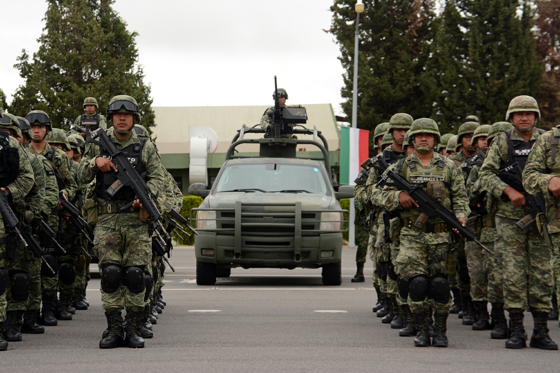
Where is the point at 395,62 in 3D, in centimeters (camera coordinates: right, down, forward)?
(513, -548, 6698)

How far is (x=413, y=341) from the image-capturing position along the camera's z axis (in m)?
14.5

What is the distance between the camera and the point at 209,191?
25.0 metres

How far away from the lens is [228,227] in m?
23.2

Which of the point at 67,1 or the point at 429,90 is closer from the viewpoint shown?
the point at 67,1

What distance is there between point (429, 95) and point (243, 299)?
44.1 m

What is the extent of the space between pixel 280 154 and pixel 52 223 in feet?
35.9

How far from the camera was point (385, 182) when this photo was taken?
14706 millimetres

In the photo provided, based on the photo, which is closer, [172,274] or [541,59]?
[172,274]

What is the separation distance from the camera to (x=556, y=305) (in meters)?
18.3

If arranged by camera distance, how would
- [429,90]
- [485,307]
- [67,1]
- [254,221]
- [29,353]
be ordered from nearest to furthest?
[29,353] → [485,307] → [254,221] → [67,1] → [429,90]

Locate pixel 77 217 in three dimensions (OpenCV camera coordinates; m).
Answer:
(-2.32, 0.36, 17.33)

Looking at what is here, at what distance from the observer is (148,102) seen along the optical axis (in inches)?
2245

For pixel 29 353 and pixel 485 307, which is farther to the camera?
pixel 485 307

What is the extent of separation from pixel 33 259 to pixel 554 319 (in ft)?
21.6

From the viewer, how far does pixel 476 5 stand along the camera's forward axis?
61.9m

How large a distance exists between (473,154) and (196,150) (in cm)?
4747

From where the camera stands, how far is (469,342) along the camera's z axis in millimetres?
14533

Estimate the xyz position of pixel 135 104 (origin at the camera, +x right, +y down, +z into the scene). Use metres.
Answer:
(-1.35, -0.77, 14.05)

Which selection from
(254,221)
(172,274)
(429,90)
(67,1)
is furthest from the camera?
(429,90)

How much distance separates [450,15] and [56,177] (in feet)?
157

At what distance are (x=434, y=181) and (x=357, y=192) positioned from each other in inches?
183

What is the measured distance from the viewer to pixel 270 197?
23511mm
